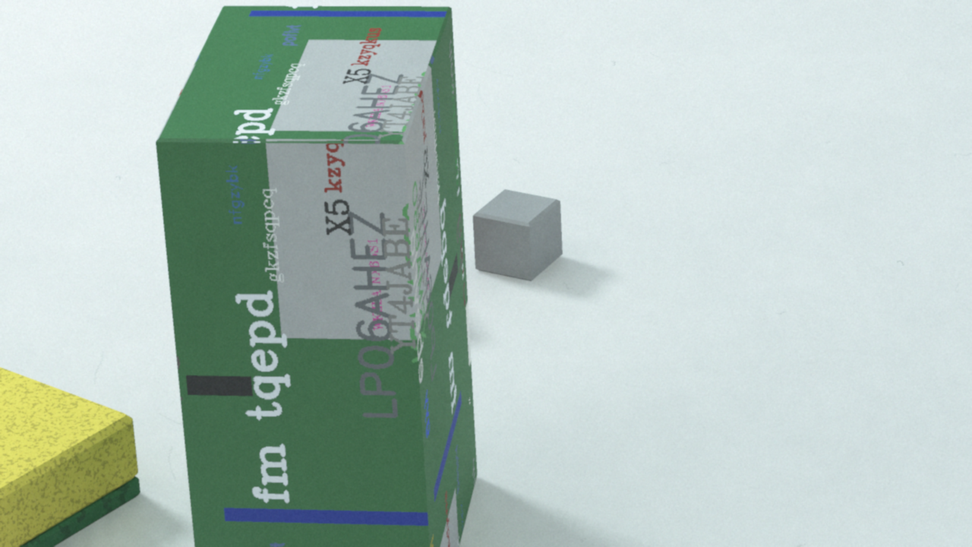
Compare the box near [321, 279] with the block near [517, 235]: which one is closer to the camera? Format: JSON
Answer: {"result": "box"}
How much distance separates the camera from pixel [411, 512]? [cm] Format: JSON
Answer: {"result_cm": 97.6}
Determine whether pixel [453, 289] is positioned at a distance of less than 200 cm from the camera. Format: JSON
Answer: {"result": true}
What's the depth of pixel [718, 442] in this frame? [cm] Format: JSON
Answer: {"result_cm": 108.9}
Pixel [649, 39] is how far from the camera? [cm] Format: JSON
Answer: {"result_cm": 137.6}
